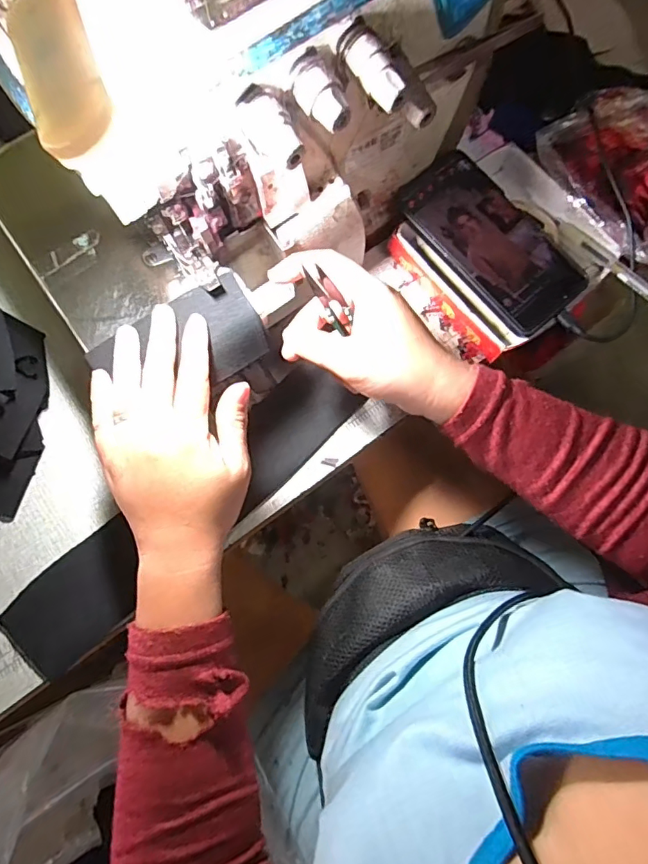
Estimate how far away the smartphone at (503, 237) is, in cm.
41.6
